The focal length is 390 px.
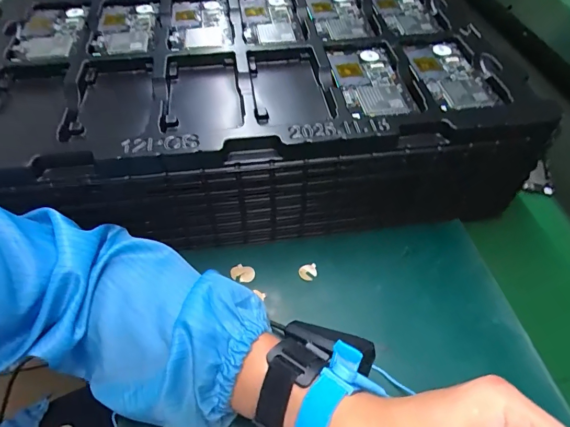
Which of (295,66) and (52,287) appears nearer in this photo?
(52,287)

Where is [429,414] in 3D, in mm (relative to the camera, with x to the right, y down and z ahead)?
(82, 115, 226)

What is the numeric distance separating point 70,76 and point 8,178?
13.5cm

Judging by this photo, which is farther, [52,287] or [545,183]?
[545,183]

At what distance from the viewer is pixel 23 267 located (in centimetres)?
27.7

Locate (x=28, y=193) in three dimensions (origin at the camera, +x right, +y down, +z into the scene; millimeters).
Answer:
(-209, -16, 322)

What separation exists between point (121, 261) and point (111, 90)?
0.631ft

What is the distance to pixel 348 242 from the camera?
0.422 meters

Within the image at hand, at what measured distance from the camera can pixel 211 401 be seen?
27.3cm

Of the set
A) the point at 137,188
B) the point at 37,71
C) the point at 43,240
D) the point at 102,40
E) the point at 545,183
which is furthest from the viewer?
the point at 545,183

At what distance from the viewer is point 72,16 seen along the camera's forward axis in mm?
470

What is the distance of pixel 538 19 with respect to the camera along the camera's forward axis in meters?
1.870

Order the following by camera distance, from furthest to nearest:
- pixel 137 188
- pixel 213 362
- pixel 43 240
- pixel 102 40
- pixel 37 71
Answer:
pixel 102 40 > pixel 37 71 > pixel 137 188 > pixel 43 240 > pixel 213 362

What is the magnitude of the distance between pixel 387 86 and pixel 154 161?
0.780ft

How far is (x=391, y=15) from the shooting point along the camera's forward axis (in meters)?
0.492

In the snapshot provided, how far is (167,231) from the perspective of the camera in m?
0.391

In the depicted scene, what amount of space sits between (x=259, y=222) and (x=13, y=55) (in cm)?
31.2

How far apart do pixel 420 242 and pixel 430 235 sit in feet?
0.046

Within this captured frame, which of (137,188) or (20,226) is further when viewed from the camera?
(137,188)

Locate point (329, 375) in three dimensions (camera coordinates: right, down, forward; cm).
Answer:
(2.9, 10.5, 25.6)

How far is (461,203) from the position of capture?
17.23 inches

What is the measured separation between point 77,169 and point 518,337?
16.28 inches

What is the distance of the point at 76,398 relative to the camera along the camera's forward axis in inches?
21.03
